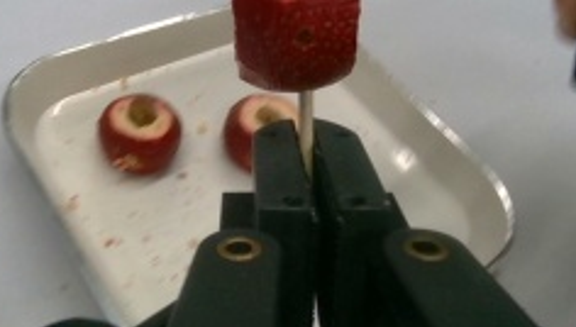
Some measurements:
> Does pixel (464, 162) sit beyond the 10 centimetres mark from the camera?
Yes
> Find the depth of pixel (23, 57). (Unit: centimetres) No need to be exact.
Close to 21 centimetres.
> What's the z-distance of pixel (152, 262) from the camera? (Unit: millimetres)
Approximately 170 millimetres.
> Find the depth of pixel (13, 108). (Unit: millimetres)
I'd say 171 millimetres.
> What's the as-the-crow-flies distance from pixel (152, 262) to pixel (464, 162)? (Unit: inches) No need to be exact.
I'd say 5 inches.
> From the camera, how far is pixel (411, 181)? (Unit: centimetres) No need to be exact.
Roughly 22 centimetres.
